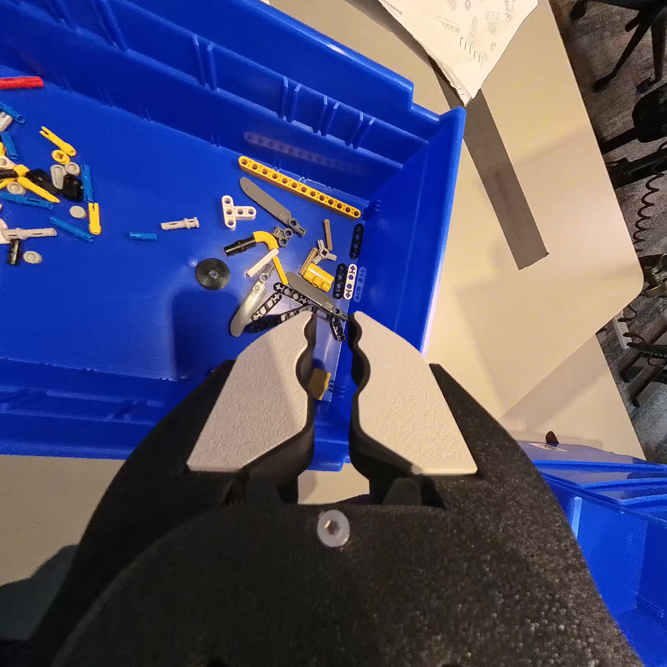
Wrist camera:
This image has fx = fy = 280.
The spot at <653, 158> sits 1.03 m from the camera.
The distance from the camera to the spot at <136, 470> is 0.06 m.
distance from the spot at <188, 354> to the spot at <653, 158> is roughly 1.66 m
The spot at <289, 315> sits 0.23 m from the camera.
